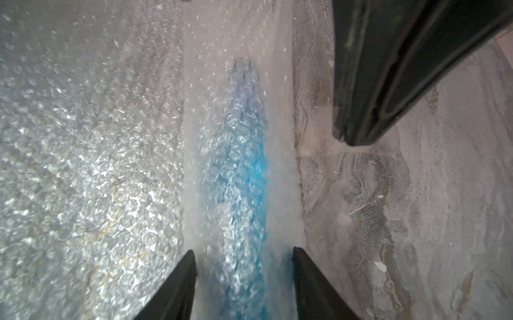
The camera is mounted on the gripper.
Give the lateral move that would center the gripper on the bubble wrap @ x=91, y=144. Round it. Say it as you would aloud.
left by thirteen centimetres
How far in front of the end effector tip, along its axis, is the bubble wrap @ x=91, y=144? Round it. Say it as you would aloud.
seven centimetres
In this camera frame, is the bubble wrap @ x=91, y=144 above or below where the gripper is pointing, i.e. should it move up or down?
up
